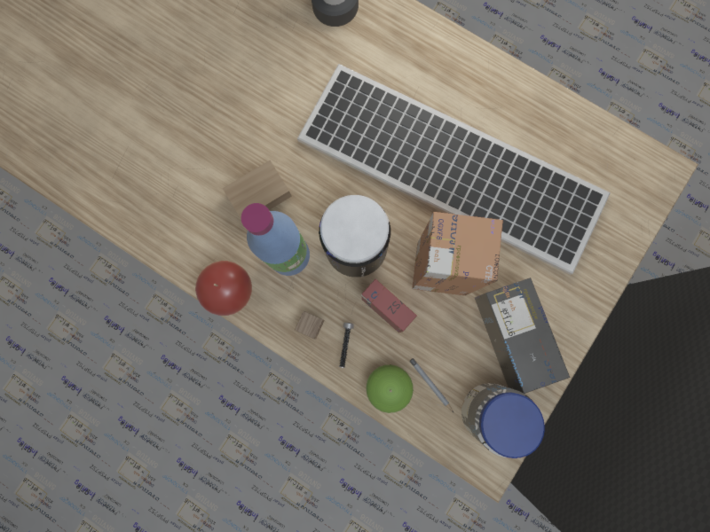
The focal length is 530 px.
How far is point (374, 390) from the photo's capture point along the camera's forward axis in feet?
2.228

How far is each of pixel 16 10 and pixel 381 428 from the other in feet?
4.273

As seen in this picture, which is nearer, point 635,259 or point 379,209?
point 379,209

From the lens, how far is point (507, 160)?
0.755 m

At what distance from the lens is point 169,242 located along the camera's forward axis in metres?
0.765

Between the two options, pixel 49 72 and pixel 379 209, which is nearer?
pixel 379 209

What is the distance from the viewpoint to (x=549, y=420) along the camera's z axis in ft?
4.247

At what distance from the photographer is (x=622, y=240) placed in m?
0.753

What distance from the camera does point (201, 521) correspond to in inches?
60.83

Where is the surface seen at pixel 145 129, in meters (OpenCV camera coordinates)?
(-0.311, -0.203, 0.790)

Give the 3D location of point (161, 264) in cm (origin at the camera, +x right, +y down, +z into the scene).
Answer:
(-27.8, -0.2, 76.1)

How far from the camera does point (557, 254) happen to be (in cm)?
73.5

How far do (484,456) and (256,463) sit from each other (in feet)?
3.355

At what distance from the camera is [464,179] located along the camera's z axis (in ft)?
2.468

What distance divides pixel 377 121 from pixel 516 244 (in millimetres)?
264

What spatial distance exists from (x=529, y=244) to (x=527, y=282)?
0.279ft
